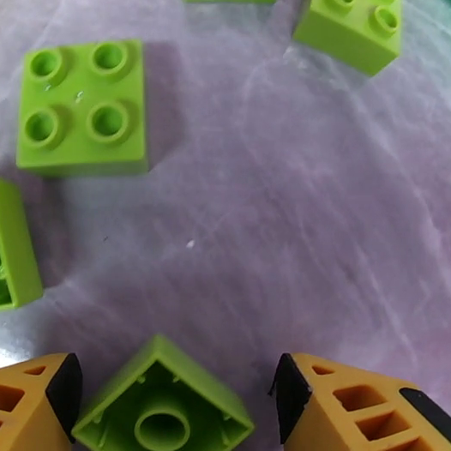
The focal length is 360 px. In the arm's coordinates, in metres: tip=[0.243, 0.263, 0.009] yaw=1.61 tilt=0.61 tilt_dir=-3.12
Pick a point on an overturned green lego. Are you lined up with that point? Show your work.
Overturned green lego: at (162, 409)
Going straight down, the gripper lands at: (183, 372)
Offset right in the image ≈ -0.005 m
Offset up in the image ≈ -0.003 m
Image right, in the arm's axes = (cos(yaw), sin(yaw)) = (cos(1.61), sin(1.61)) = (-0.039, 0.999)
Image up, in the arm's axes = (-sin(yaw), cos(yaw)) = (-0.999, -0.039)
Move = offset right × image right + offset up × image up = -0.005 × (-0.039, 0.999) + (-0.003) × (-0.999, -0.039) = (0.003, -0.005) m
Target = tip + move = (0.243, 0.263) + (0.003, -0.005) = (0.246, 0.258) m
Distance to move = √(0.003² + (-0.005)²) = 0.006 m
Lined up (within 0.02 m)? 0.006 < 0.02, so yes
